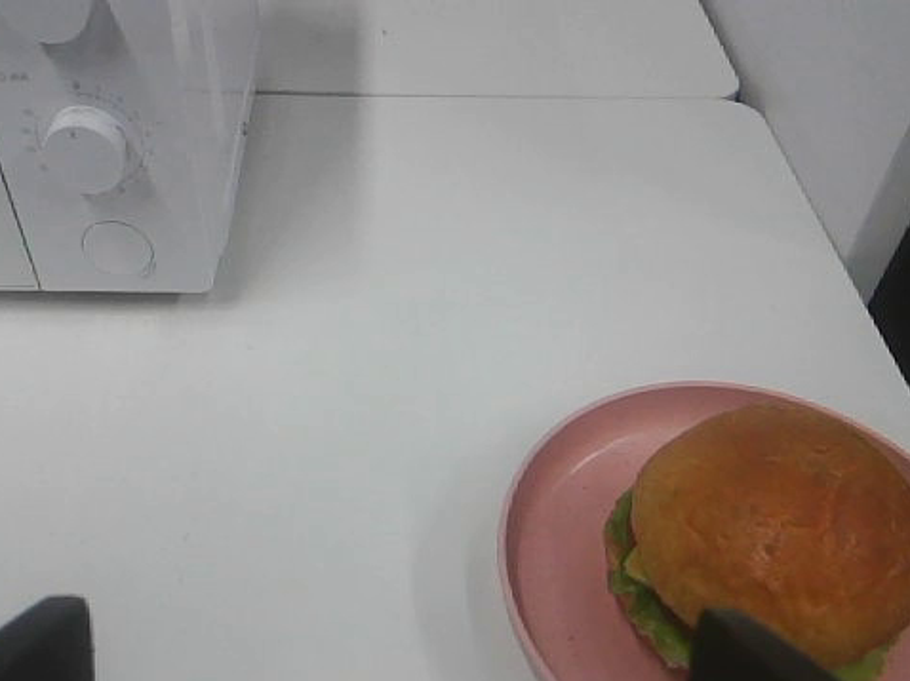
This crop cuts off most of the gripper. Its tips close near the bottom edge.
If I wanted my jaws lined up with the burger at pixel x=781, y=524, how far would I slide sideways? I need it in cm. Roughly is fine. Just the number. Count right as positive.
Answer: 13
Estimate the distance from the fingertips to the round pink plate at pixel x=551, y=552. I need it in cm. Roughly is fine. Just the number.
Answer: 30
